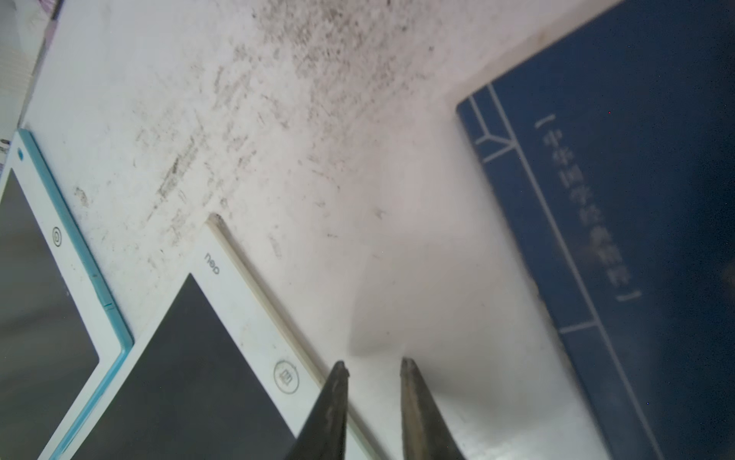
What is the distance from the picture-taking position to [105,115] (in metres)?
0.165

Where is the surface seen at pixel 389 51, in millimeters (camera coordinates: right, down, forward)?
(8, -61, 95)

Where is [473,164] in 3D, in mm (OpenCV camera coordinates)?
(35, -20, 85)

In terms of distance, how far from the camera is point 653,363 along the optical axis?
0.065 m

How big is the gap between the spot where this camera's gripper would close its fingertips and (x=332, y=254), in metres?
0.045

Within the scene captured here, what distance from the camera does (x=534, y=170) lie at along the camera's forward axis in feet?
0.237

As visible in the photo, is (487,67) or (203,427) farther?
(203,427)

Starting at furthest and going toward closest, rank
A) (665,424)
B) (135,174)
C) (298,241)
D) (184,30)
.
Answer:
1. (135,174)
2. (184,30)
3. (298,241)
4. (665,424)

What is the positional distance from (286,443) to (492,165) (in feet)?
0.465

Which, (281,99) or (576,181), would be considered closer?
(576,181)

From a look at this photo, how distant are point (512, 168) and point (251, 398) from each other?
14.7 cm

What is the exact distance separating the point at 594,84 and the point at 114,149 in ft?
0.788

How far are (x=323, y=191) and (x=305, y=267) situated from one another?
0.032 m

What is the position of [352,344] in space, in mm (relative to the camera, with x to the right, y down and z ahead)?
(-7, 45, 106)

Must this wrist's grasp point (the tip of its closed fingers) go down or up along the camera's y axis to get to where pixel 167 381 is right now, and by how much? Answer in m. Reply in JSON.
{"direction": "down", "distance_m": 0.032}

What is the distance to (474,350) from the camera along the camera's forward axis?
0.089 meters

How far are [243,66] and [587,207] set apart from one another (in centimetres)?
14.5

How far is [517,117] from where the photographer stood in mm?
73

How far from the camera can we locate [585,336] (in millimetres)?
70

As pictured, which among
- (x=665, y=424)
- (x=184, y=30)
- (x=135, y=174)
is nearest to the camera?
(x=665, y=424)

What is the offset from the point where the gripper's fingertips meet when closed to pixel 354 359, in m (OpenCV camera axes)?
(-0.007, 0.000, 0.011)

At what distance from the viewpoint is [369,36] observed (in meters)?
0.097

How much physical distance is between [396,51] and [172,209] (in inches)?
5.54

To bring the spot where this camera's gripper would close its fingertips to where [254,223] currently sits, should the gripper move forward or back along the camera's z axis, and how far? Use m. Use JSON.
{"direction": "forward", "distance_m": 0.028}

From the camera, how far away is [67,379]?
0.193 metres

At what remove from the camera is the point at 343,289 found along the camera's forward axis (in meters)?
0.107

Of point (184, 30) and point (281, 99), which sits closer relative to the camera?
point (281, 99)
